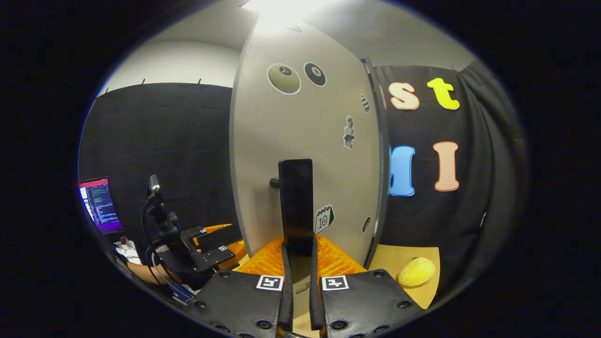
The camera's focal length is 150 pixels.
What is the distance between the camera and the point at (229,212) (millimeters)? The camera is 615 mm from the point at (229,212).
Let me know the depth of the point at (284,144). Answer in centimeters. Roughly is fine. It's roughly 14 cm from the lens.
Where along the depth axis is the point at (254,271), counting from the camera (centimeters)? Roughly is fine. Looks like 7 cm.
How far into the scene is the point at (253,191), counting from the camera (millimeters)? About 121 mm from the camera.
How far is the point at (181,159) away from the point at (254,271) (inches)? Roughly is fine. Around 23 in.
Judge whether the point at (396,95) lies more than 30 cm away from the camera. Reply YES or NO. YES
